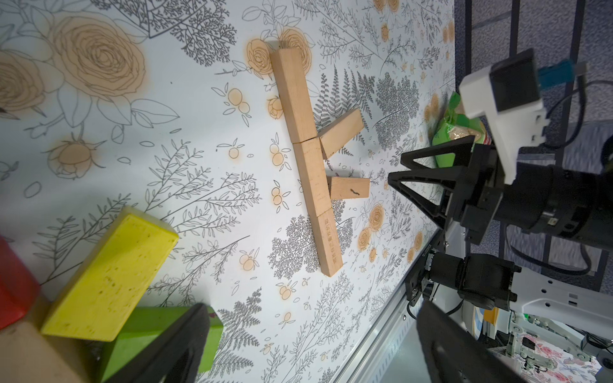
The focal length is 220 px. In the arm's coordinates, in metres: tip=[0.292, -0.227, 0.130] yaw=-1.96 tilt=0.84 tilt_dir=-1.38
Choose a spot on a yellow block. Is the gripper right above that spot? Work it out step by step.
Yellow block: pixel (92, 307)
Where the gripper would land: (218, 251)
Offset right in the image: about -0.071 m
Offset up in the image: about -0.005 m
Image right, in the arm's axes = (cos(yaw), sin(yaw)) = (cos(-1.96), sin(-1.96)) = (-0.379, -0.925)
Image up, in the arm's axes = (-sin(yaw), cos(yaw)) = (0.925, -0.379)
Move = offset right * image right + offset up * image up = -0.071 * (-0.379, -0.925) + (-0.005) * (0.925, -0.379) = (0.022, 0.068) m
Goal = tip + move = (0.292, -0.227) + (0.022, 0.068) = (0.314, -0.159) m
Distance to move = sqrt(0.022^2 + 0.068^2) = 0.071 m
Lined up (within 0.02 m)? 0.071 >= 0.02, so no
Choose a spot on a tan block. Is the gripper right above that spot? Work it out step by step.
Tan block: pixel (290, 78)
Where the gripper would land: (218, 251)
Offset right in the image: about 0.058 m
Offset up in the image: about 0.137 m
Image right, in the arm's axes = (cos(yaw), sin(yaw)) = (cos(-1.96), sin(-1.96)) = (-0.379, -0.925)
Image up, in the arm's axes = (-sin(yaw), cos(yaw)) = (0.925, -0.379)
Move = offset right * image right + offset up * image up = 0.058 * (-0.379, -0.925) + 0.137 * (0.925, -0.379) = (0.105, -0.106) m
Goal = tip + move = (0.292, -0.227) + (0.105, -0.106) = (0.397, -0.333) m
Distance to move = sqrt(0.105^2 + (-0.106)^2) = 0.149 m
Lined up (within 0.02 m)? 0.149 >= 0.02, so no
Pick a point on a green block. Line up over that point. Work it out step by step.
Green block: pixel (147, 322)
Where the gripper would land: (218, 251)
Offset right in the image: about -0.049 m
Offset up in the image: about -0.028 m
Image right, in the arm's axes = (cos(yaw), sin(yaw)) = (cos(-1.96), sin(-1.96)) = (-0.379, -0.925)
Image up, in the arm's axes = (-sin(yaw), cos(yaw)) = (0.925, -0.379)
Move = offset right * image right + offset up * image up = -0.049 * (-0.379, -0.925) + (-0.028) * (0.925, -0.379) = (-0.007, 0.056) m
Goal = tip + move = (0.292, -0.227) + (-0.007, 0.056) = (0.285, -0.171) m
Distance to move = sqrt((-0.007)^2 + 0.056^2) = 0.056 m
Lined up before the move (within 0.02 m)? 0.056 >= 0.02, so no
